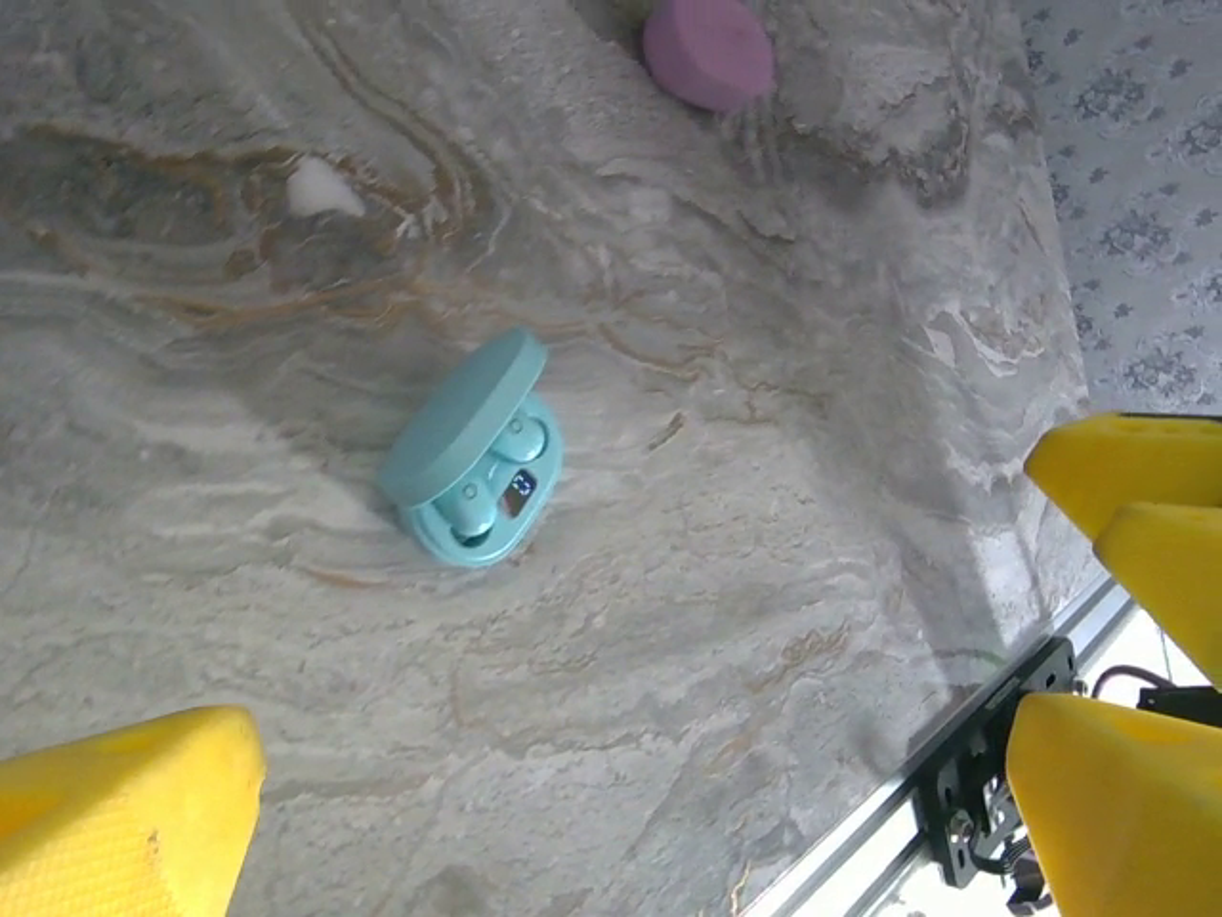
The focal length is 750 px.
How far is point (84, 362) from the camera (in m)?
0.177
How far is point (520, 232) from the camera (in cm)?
26.1
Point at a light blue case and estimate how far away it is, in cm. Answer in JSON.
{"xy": [443, 449], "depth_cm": 18.4}
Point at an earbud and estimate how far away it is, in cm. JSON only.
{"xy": [520, 444], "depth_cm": 22.6}
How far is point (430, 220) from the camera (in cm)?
24.0
